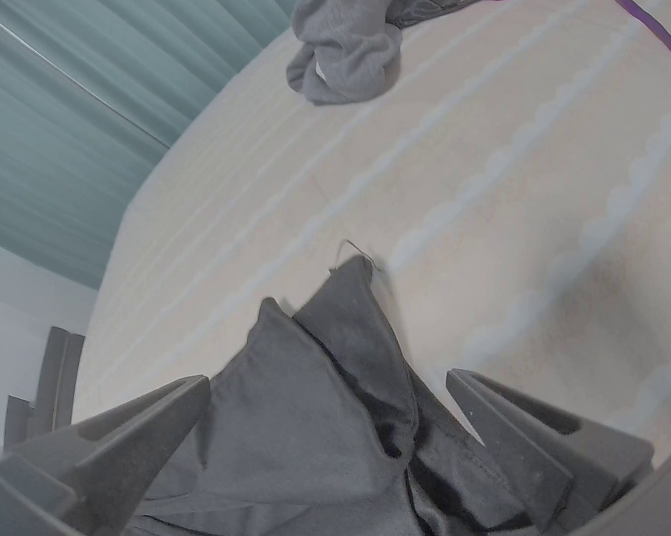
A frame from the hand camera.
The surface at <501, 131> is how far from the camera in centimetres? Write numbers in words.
Sixteen centimetres
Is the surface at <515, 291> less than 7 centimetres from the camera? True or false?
False
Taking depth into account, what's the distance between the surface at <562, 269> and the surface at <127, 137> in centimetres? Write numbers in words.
One hundred eighty-one centimetres
